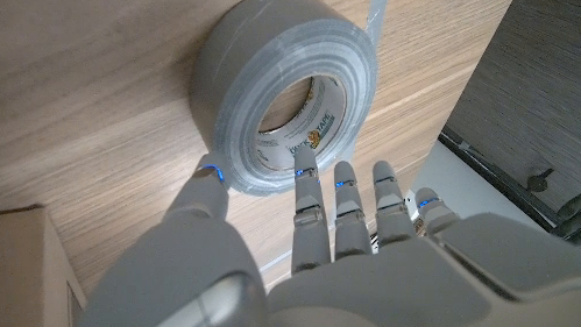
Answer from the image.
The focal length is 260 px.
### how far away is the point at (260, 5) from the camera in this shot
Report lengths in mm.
About 169 mm.

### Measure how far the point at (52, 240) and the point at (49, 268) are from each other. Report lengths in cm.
About 2.3 cm.

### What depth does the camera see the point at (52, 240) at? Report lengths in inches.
About 7.0 in.

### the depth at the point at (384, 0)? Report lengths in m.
About 0.248 m.

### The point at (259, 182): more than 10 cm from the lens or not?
Yes.

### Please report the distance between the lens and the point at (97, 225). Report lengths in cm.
About 20.7 cm.

